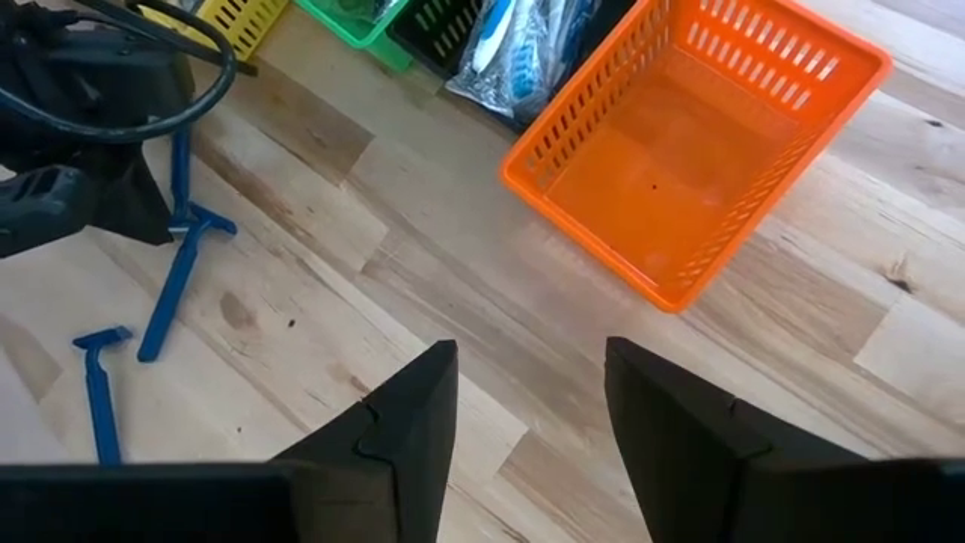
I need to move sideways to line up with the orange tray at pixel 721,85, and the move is 12.2 cm to the right.
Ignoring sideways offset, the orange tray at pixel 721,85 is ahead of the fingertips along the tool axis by 20.8 cm.
